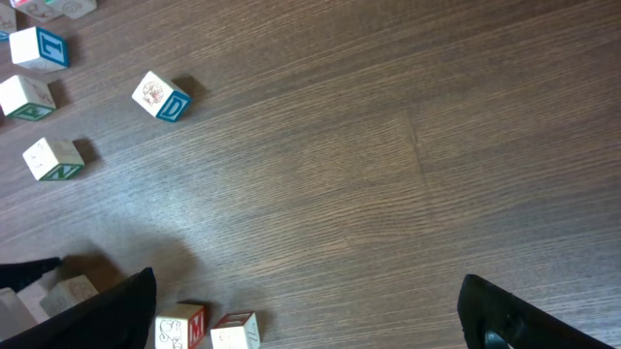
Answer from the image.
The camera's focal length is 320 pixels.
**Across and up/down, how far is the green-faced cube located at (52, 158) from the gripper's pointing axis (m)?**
left: 0.237 m and down: 0.036 m

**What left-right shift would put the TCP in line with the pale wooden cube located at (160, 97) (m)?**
left: 0.129 m

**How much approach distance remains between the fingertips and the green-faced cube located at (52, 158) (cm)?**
19.5 cm

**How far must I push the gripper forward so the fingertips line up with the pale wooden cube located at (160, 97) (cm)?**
20.2 cm

